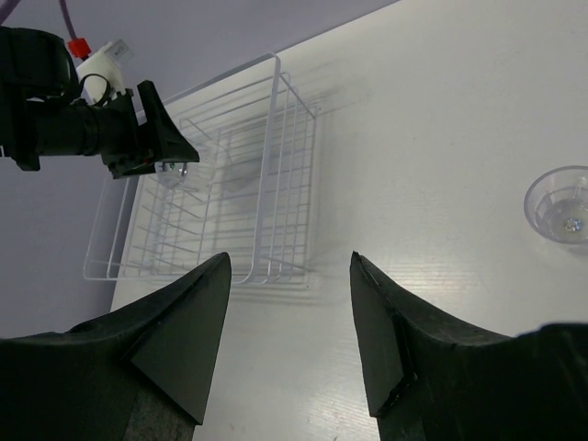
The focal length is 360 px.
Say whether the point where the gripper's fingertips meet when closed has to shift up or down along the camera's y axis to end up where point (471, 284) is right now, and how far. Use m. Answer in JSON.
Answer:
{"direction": "down", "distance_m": 0.049}

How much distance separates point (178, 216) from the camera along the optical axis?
2.286ft

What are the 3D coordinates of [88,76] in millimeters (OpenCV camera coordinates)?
(-255, -170, 428)

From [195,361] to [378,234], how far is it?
36.4 centimetres

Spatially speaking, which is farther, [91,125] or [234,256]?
[234,256]

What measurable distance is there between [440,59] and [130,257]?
27.05 inches

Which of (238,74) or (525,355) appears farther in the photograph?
(238,74)

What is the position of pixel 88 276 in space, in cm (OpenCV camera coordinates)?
(-44.9, 12.2, 75.5)

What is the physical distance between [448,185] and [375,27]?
0.285 meters

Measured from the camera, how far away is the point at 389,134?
1.553 feet

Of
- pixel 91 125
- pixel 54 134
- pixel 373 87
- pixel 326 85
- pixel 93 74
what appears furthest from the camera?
pixel 326 85

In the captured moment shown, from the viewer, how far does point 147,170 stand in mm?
523

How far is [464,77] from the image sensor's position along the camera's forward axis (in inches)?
17.02

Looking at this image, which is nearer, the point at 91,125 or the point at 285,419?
the point at 91,125

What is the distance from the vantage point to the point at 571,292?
0.318m

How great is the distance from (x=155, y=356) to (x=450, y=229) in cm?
37.4

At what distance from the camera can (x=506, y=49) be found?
1.349 ft

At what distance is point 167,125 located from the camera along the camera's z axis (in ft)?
1.556

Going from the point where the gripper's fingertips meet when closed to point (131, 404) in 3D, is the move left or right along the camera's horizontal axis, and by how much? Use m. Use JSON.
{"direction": "left", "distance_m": 0.027}

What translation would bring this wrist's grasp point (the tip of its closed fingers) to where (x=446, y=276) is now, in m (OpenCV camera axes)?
(0.160, 0.043, 0.235)

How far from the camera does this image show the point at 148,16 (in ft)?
1.940

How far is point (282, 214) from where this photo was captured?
0.545 meters

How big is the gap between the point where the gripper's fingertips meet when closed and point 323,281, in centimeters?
33.0

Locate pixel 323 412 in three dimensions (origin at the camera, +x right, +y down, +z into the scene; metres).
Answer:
(0.027, 0.229, 0.423)

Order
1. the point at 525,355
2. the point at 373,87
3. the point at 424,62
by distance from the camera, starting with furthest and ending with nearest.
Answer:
the point at 373,87 → the point at 424,62 → the point at 525,355

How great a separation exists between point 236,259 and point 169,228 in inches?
8.19

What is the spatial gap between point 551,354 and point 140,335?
6.8cm
